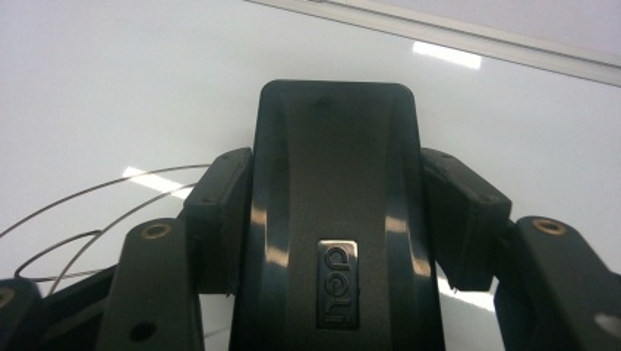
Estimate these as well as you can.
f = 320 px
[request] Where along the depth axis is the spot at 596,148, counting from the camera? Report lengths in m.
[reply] about 0.130 meters
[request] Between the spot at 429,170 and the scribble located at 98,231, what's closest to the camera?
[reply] the spot at 429,170
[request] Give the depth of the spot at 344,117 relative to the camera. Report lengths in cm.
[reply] about 9.7 centimeters
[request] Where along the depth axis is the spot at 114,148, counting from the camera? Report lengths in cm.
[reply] about 12.7 centimeters
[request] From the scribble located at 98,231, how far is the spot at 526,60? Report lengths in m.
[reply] about 0.196 meters
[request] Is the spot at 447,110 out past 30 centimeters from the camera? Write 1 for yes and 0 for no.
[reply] 0
